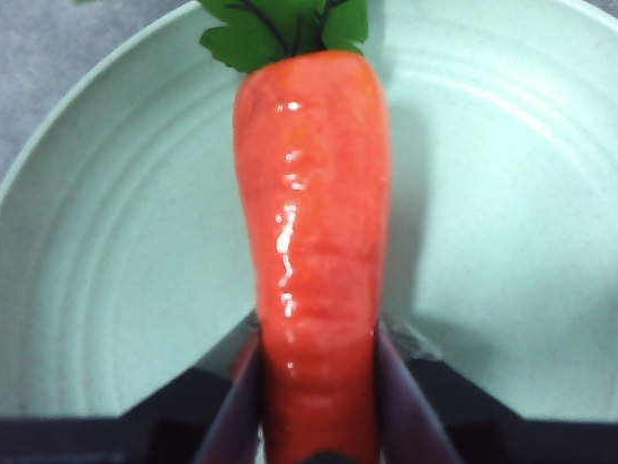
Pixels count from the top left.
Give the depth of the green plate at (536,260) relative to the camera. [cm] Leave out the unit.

13

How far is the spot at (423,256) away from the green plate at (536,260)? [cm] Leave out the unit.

3

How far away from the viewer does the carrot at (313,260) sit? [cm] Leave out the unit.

11

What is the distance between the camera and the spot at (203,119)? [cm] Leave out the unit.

16

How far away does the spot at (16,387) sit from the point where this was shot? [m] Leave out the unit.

0.14

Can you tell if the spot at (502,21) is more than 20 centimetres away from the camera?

No.

